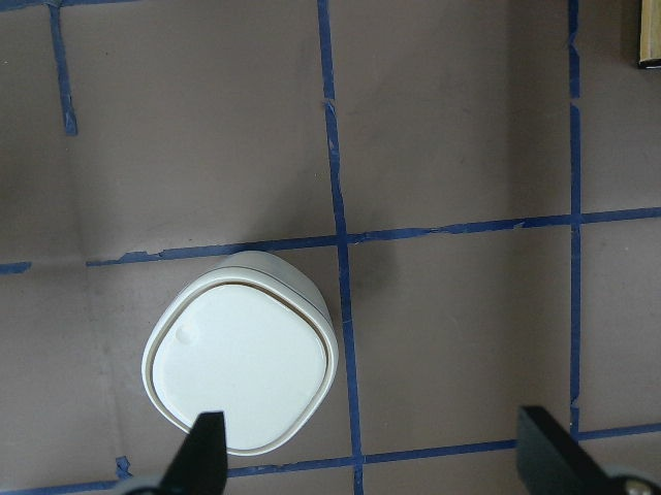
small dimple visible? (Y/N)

Y

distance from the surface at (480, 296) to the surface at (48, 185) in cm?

They're about 43.4 cm apart.

